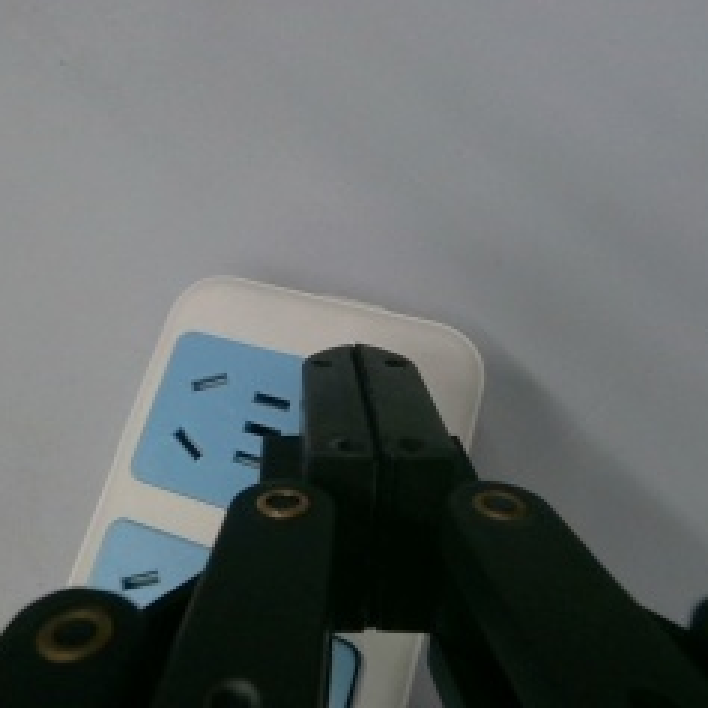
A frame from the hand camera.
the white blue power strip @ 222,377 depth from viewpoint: 13.8 cm.
